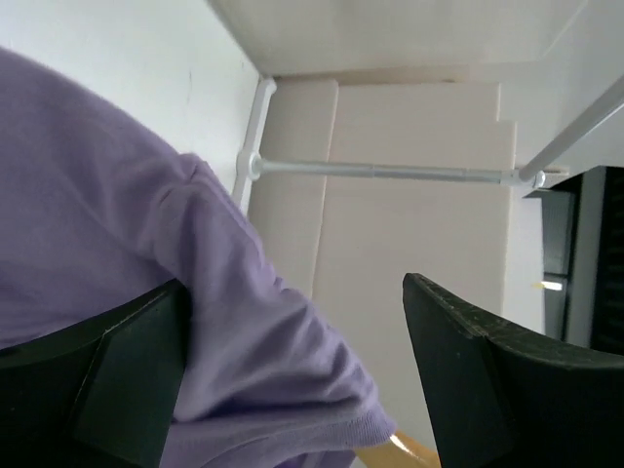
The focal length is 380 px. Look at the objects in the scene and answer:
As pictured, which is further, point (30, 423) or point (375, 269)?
point (375, 269)

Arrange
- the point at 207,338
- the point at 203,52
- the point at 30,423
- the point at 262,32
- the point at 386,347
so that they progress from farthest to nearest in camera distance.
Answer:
the point at 386,347, the point at 262,32, the point at 203,52, the point at 207,338, the point at 30,423

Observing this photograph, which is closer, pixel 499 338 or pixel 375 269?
pixel 499 338

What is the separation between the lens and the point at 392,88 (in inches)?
31.74

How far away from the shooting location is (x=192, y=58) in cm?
53.4

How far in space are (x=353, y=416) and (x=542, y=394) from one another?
0.105 m

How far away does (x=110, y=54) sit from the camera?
39.3 cm

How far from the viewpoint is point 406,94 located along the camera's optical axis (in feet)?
2.623

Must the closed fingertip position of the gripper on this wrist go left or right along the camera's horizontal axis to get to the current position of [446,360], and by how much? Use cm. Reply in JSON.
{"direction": "right", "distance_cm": 4.2}

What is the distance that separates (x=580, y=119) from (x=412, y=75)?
477 mm

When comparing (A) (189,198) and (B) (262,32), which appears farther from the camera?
(B) (262,32)

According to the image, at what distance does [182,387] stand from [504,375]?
10.7 centimetres

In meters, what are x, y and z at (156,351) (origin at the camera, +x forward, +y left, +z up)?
(0.110, 0.046, -0.033)

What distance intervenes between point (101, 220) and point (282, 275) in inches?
26.77

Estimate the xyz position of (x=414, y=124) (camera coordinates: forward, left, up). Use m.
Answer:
(0.791, -0.208, 0.240)

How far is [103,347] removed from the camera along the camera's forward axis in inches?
3.28

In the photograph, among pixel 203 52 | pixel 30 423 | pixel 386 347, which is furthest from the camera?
pixel 386 347

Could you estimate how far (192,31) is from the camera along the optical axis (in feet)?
1.729

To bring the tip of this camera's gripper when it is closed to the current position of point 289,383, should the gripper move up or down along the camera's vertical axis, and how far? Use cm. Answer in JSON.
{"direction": "down", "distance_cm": 3.9}

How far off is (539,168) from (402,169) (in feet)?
0.674

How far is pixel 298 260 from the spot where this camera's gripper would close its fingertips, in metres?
0.669

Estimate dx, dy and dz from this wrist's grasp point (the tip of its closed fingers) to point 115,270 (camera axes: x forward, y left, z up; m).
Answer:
(0.001, 0.073, 0.004)

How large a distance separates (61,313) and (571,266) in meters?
4.391

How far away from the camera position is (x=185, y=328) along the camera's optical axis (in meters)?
0.135

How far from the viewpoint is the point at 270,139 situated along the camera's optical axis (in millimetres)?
851

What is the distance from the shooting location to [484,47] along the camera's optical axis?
2.270ft

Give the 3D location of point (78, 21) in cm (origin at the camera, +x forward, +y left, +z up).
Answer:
(35.2, 22.0, 20.3)
